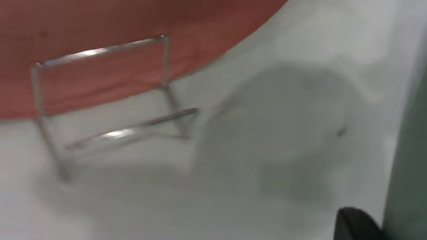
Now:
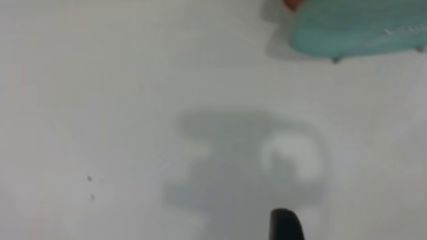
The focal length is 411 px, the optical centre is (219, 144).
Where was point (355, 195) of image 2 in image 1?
out of view
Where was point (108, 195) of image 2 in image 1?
out of view
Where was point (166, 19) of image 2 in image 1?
out of view
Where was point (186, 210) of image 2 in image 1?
out of view
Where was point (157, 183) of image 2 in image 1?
out of view
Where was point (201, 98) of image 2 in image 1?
out of view
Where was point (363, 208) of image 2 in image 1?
out of view
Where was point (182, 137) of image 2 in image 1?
out of view
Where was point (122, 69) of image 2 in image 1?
out of view
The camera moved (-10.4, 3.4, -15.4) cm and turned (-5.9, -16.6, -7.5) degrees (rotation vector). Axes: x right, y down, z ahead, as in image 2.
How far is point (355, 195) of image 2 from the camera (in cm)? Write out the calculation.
Match in image 1: out of view, so can't triangulate
Estimated depth ~ 39.4 cm
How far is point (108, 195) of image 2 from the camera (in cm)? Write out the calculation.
Match in image 1: out of view, so can't triangulate
Estimated depth ~ 41.0 cm
